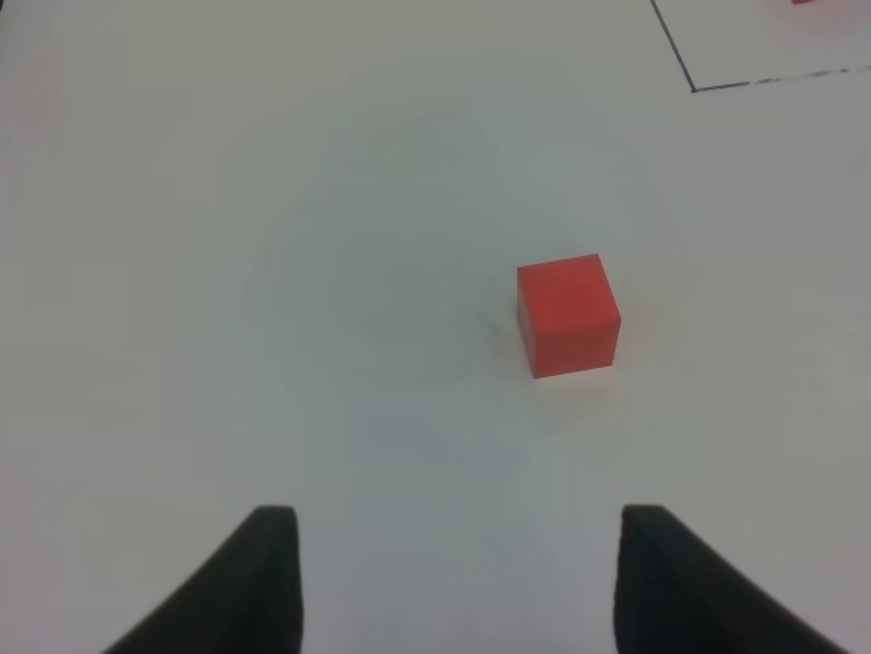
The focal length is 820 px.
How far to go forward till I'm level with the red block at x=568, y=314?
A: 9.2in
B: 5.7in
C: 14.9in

A

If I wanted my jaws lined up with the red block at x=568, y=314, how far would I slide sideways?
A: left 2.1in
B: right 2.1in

B

